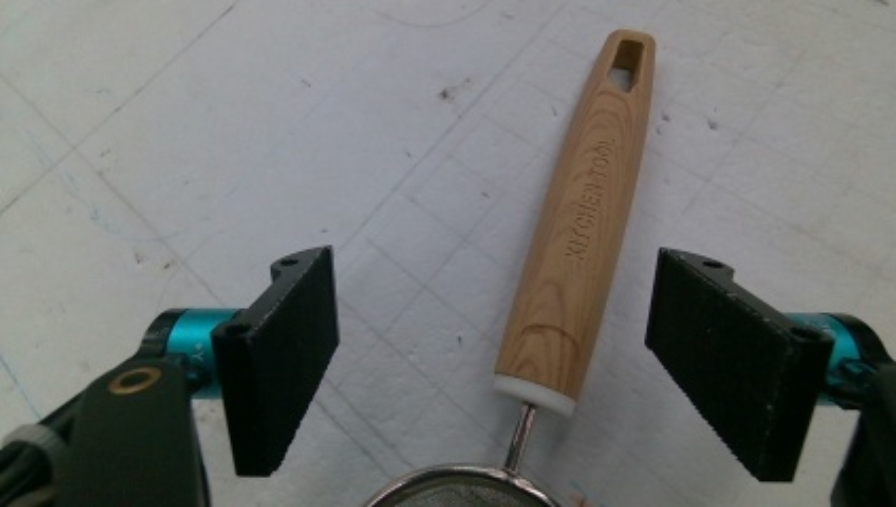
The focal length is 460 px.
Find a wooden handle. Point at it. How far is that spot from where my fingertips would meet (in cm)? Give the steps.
Where the fingertips would meet: pixel (487, 284), depth ≈ 11.4 cm
Wooden handle: pixel (582, 233), depth ≈ 11.8 cm
Forward = object depth − fingertip depth = 11.8 − 11.4 = 0.4 cm
Right of the fingertips ≈ 2.5 cm
Down from the fingertips ≈ -1.3 cm
Distance = √(forward² + right² + down²) = √(0.4² + 2.5² + (-1.3)²) = 2.8 cm
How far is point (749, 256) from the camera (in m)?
0.128
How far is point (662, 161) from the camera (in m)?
0.143
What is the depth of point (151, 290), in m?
0.154
